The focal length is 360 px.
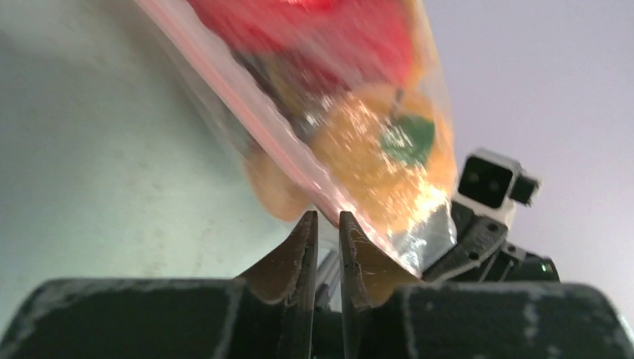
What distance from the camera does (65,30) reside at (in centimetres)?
11.7

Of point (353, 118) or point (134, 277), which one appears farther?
point (134, 277)

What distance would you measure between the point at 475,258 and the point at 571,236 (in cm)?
55.0

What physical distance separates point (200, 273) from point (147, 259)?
0.049 meters

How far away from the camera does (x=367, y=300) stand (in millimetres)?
63

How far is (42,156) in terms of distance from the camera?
0.112m

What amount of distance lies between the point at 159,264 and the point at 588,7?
0.818 metres

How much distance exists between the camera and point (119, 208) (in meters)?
0.144

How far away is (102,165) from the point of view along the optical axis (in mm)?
135

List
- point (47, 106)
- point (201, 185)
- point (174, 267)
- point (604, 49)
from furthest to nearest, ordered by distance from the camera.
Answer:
point (604, 49), point (201, 185), point (174, 267), point (47, 106)

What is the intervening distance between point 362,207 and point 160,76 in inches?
4.24

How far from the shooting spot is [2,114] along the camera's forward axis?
0.101 metres

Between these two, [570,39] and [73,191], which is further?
[570,39]

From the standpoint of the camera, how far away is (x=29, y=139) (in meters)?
0.108

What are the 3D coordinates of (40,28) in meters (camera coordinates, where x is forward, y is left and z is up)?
(0.110, 0.082, 0.045)

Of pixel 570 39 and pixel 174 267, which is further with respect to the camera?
pixel 570 39

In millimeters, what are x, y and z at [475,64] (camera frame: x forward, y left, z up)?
(681, -309, 224)

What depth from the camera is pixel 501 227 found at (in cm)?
27.7

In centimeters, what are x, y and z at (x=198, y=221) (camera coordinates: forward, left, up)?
(20.3, 6.6, -2.3)

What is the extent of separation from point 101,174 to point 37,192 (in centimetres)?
2.5

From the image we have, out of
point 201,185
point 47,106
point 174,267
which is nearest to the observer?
point 47,106

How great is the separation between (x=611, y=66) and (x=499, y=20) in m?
0.217

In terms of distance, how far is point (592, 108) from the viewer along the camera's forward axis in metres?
0.638
